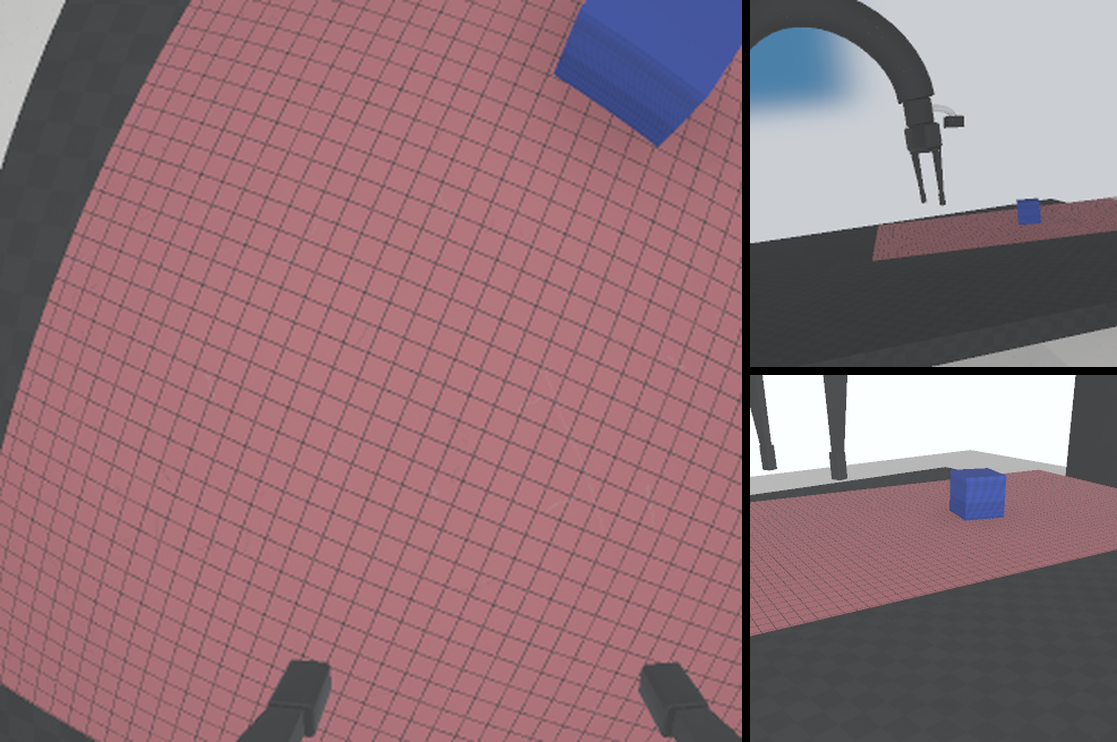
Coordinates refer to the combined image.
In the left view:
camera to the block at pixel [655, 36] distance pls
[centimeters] Depth: 16 centimeters.
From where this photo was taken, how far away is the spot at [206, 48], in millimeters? Estimated at 218 millimeters.
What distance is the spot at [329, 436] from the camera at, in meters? The spot at [329, 436] sits about 0.21 meters away.
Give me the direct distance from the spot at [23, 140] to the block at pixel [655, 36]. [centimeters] approx 23 centimeters
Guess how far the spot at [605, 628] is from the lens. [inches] The camera is 8 inches from the spot at [605, 628].
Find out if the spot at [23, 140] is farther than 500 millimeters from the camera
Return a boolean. false
